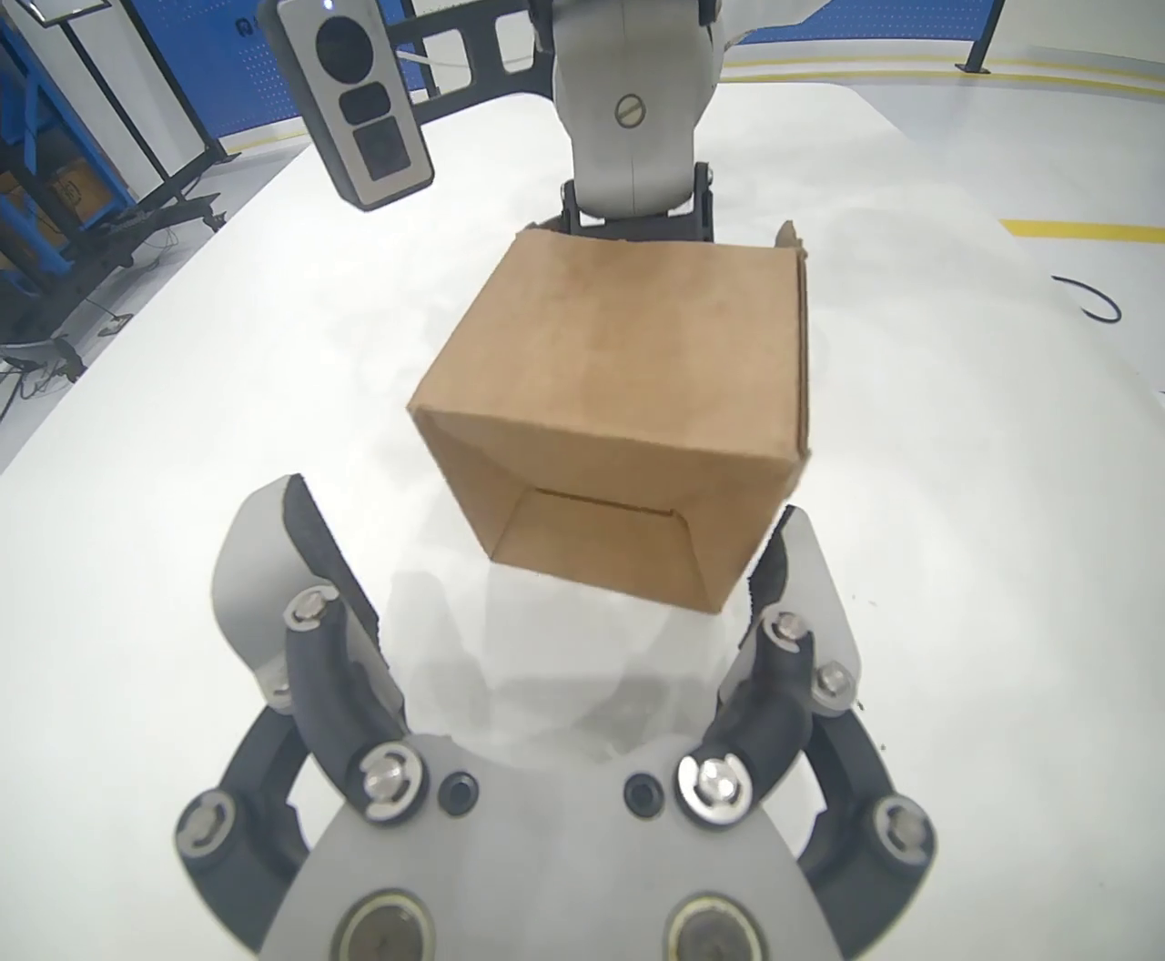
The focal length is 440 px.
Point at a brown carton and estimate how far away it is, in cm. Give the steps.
Position in the image: (618, 381)
Edge pixels: (407, 407), (808, 422)
Size in pixels = sqrt((808 - 407)^2 + (422 - 407)^2) = 401 px
Actual size: about 8.6 cm
Depth = focal length * actual size / size in pixels = 440 * 8.6 / 401 = 9.4 cm
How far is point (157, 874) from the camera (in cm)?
11.1
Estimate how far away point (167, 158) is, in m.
2.32
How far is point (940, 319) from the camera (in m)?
0.21
